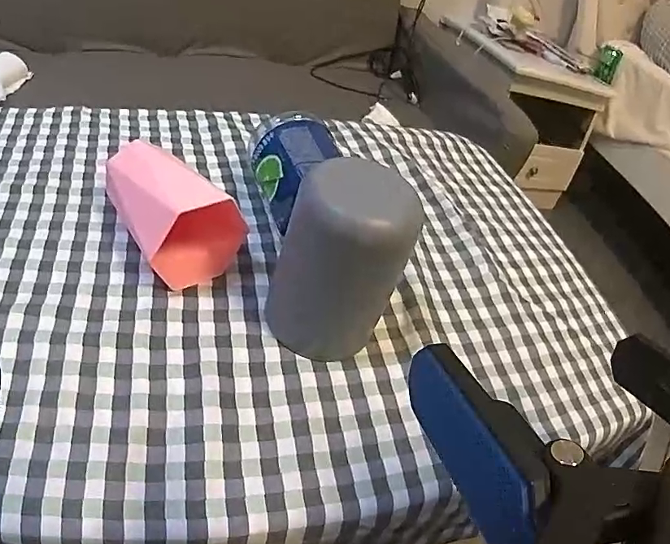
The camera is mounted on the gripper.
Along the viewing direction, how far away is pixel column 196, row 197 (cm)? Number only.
27.7

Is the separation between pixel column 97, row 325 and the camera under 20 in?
Yep

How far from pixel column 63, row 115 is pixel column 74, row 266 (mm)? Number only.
204

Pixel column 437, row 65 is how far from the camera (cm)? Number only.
108.8

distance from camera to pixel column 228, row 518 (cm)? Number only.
21.1

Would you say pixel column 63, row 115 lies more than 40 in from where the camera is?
Nope

